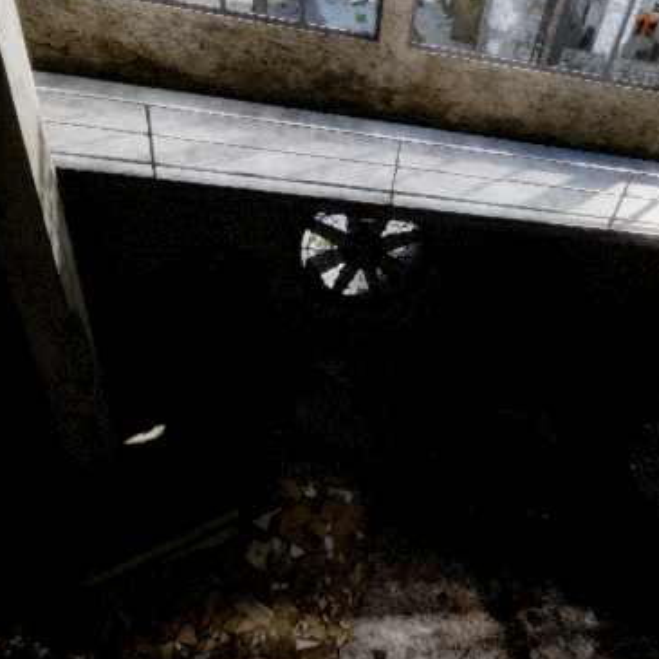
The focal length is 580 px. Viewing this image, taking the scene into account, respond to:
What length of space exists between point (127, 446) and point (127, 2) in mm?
5504

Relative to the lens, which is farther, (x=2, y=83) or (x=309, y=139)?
(x=309, y=139)

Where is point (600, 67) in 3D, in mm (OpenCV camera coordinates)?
(13911, -13134, 29103)

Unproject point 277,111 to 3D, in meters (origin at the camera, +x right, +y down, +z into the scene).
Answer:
(-0.58, -2.76, 7.98)

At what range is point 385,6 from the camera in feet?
24.3

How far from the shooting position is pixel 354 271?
965 cm

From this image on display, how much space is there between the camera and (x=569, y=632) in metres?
6.56

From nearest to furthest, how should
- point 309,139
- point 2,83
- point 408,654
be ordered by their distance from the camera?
point 2,83, point 408,654, point 309,139

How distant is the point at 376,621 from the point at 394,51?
7.10 metres

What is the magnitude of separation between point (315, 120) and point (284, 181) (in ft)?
6.45

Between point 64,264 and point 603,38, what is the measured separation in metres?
30.6

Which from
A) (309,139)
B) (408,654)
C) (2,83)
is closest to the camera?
(2,83)

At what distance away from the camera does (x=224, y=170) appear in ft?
19.8

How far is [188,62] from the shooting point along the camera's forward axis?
7818 mm

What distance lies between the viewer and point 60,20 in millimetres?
7589

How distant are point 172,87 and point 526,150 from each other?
4.71m

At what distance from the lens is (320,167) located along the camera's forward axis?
675cm

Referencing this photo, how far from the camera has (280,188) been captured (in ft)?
20.3

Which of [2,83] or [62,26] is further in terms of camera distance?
[62,26]

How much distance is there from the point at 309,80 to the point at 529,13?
2502 cm

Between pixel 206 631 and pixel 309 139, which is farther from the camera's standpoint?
pixel 309 139

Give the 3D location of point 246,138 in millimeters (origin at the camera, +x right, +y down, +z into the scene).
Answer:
(-871, -2146, 7126)

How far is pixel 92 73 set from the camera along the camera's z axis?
792 centimetres
